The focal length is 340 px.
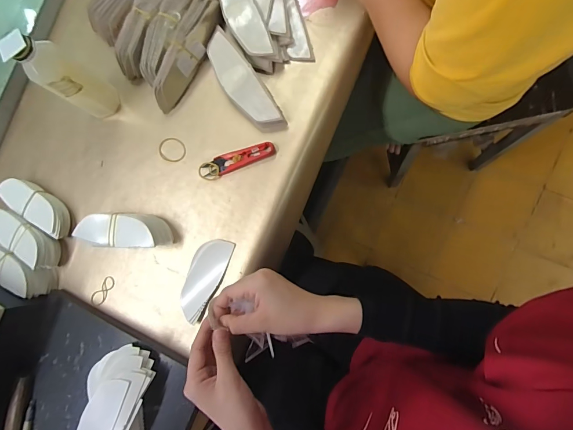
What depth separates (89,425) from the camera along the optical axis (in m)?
0.45

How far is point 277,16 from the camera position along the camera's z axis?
519mm

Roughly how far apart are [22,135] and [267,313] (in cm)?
55.3

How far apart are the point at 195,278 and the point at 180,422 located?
204 millimetres

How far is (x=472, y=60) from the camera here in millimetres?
361

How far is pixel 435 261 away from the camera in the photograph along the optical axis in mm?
1106

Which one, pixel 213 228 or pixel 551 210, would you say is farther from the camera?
pixel 551 210

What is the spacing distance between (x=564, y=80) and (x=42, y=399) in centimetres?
104.9

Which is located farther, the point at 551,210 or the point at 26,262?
the point at 551,210

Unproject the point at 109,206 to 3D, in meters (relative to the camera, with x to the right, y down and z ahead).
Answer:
(-0.294, -0.014, 0.553)

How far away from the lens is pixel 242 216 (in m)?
0.51

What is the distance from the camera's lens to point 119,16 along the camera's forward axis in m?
0.53

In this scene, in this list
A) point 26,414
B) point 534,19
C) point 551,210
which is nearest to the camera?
point 534,19

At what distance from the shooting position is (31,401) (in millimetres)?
507

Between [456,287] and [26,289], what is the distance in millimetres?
1091

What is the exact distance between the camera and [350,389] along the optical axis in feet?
1.61

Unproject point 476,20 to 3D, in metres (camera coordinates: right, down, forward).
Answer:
(0.172, -0.177, 0.324)

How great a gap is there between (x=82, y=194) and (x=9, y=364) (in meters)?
0.28

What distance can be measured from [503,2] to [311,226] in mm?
862

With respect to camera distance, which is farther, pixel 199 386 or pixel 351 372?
pixel 351 372

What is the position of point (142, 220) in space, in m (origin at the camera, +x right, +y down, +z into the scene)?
(-0.210, 0.009, 0.488)

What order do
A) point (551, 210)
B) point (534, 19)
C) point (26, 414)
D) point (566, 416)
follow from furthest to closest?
1. point (551, 210)
2. point (26, 414)
3. point (534, 19)
4. point (566, 416)

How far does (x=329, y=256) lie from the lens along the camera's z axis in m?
1.15
